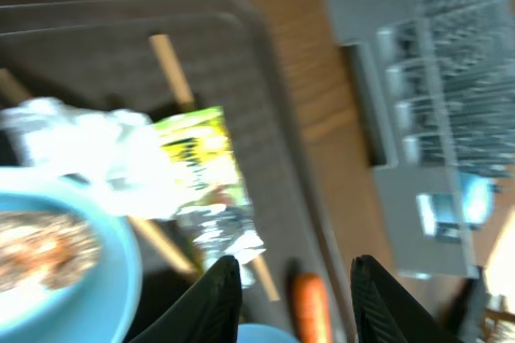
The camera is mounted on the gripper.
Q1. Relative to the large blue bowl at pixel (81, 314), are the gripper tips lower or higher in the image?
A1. higher

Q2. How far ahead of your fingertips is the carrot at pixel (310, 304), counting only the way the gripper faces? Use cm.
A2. about 15.2cm

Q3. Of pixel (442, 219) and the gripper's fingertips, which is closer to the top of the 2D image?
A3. pixel (442, 219)

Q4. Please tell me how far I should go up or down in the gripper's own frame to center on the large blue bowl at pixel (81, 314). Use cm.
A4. 10.0cm down

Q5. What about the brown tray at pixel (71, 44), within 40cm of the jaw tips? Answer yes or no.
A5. yes

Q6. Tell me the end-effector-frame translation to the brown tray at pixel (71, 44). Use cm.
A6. 14.1cm to the left, 3.5cm up, 15.3cm forward

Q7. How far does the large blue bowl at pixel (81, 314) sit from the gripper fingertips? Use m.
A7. about 0.172m

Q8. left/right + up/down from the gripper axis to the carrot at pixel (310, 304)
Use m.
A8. 0.013m to the right, 0.193m down

